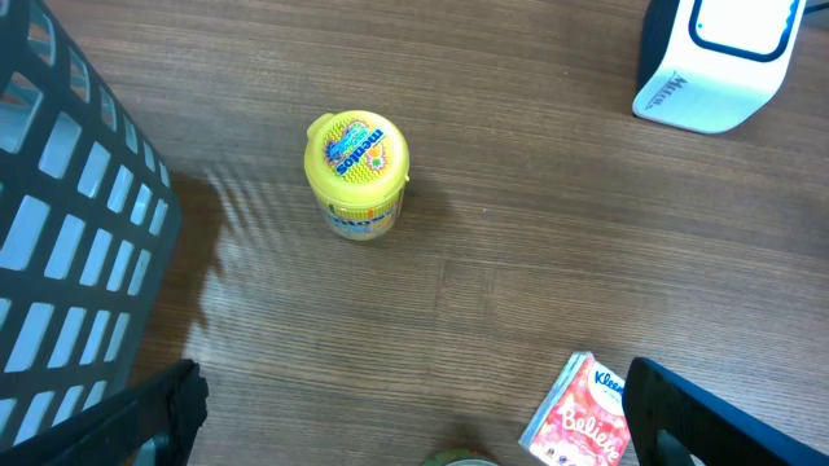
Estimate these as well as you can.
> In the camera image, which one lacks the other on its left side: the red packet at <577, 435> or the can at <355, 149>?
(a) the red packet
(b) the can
b
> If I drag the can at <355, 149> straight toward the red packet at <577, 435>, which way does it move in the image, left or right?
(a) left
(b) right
b
